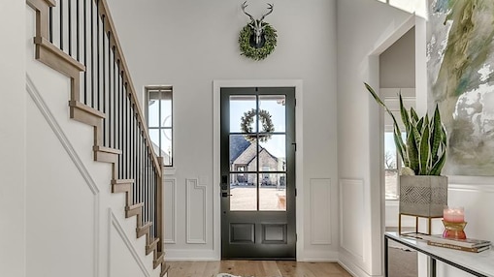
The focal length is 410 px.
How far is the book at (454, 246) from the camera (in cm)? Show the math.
Endpoints: (426, 242), (490, 248)
Physical size ~ 31.9 cm
Size in pixels = sqrt((490 - 426)**2 + (248 - 242)**2) = 64 px
Depth = focal length * physical size / size in pixels = 410 * 31.9 / 64 = 204.4 cm
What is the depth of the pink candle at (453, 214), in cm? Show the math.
Endpoints: (442, 215), (464, 215)
Physical size ~ 11.8 cm
Size in pixels = 464 - 442 = 22 px
Depth = focal length * physical size / size in pixels = 410 * 11.8 / 22 = 219.9 cm
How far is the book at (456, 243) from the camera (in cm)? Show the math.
Endpoints: (421, 238), (490, 245)
Physical size ~ 35.5 cm
Size in pixels = sqrt((490 - 421)**2 + (245 - 238)**2) = 69 px
Depth = focal length * physical size / size in pixels = 410 * 35.5 / 69 = 210.9 cm
